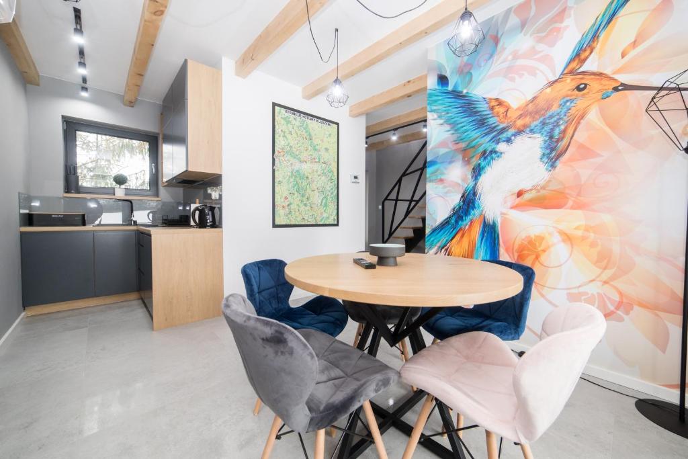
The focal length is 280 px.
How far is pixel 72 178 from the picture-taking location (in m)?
3.56

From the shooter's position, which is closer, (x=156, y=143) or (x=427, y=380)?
(x=427, y=380)

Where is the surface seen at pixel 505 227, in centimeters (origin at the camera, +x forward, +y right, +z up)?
(234, 137, 2)

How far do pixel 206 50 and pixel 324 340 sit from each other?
10.2ft

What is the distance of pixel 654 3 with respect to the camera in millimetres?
1692

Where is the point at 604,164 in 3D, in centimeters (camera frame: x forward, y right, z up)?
(187, 176, 44)

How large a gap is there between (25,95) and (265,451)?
185 inches

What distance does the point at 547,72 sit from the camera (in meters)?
2.11

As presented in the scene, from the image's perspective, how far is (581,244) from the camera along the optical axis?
1.96 metres

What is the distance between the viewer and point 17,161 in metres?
2.79

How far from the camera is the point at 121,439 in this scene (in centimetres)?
135

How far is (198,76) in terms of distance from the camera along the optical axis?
9.55ft

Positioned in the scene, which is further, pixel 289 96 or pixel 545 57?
pixel 289 96

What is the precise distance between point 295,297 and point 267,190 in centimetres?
146

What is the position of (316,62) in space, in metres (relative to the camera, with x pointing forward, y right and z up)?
(3.09, -0.31, 1.87)

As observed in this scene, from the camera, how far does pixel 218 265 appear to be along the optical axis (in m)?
3.02

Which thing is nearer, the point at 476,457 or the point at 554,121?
the point at 476,457

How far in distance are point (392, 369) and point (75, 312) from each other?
390cm

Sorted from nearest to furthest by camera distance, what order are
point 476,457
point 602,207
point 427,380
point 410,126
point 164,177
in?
1. point 427,380
2. point 476,457
3. point 602,207
4. point 164,177
5. point 410,126

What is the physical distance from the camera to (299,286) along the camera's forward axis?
3.58 ft

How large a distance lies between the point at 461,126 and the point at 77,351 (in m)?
3.86

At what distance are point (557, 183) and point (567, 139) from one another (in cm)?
32

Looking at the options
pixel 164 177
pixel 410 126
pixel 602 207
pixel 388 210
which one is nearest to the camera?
pixel 602 207
